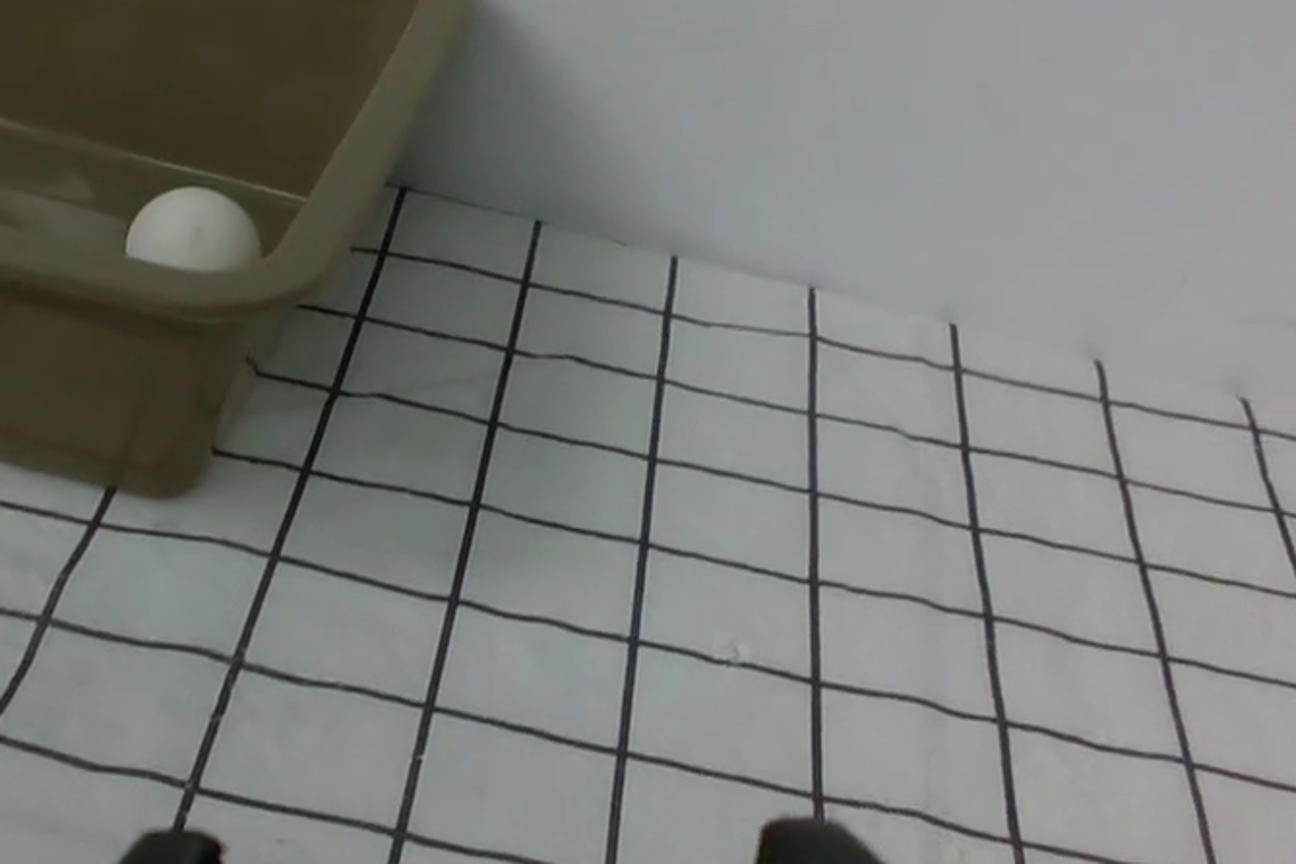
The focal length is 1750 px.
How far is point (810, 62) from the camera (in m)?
0.553
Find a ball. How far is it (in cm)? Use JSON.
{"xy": [190, 233], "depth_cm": 50.3}
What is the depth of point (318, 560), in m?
0.457
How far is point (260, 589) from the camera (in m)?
0.445
